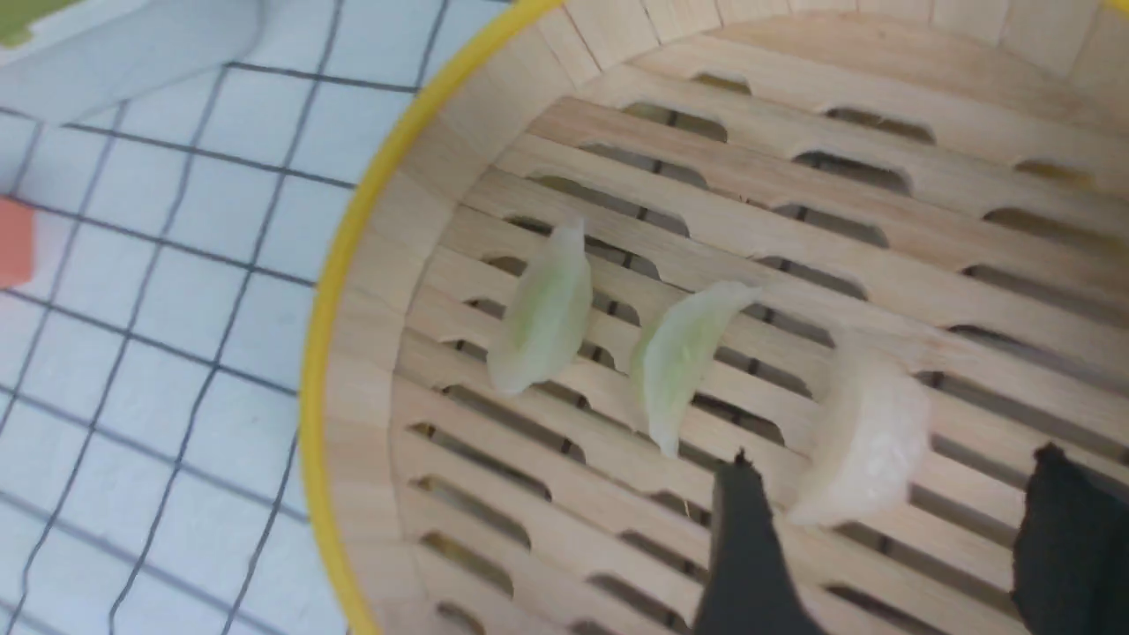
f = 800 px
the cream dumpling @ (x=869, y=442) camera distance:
0.200 m
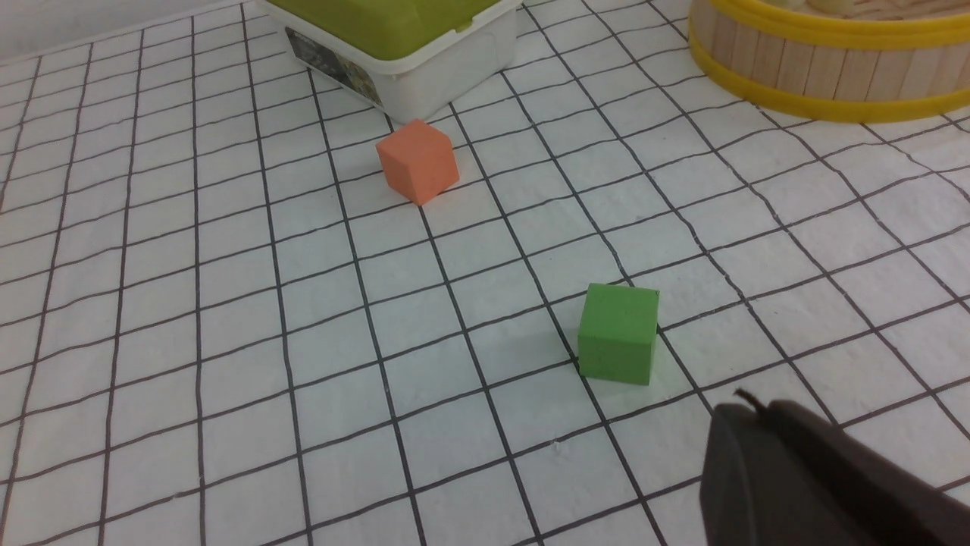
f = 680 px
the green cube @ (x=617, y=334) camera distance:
0.320 m
